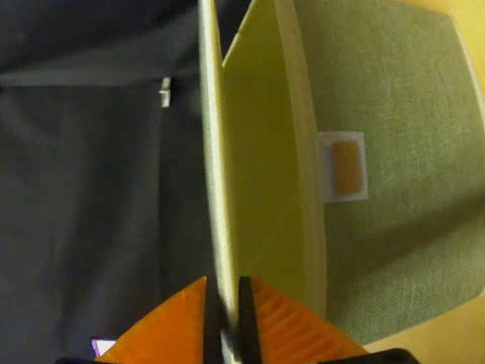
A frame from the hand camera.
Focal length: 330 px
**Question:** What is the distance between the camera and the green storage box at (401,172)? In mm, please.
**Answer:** Roughly 182 mm.

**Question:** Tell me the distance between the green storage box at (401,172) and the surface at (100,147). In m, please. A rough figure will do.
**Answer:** The distance is about 1.04 m.

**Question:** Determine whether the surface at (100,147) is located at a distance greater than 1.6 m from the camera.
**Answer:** no

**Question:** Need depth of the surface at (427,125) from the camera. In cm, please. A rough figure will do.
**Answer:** Its depth is about 19 cm.

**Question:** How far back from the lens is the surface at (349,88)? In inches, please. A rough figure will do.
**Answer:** The camera is 7 in from the surface at (349,88).

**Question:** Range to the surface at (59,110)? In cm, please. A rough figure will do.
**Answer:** It's 102 cm away.

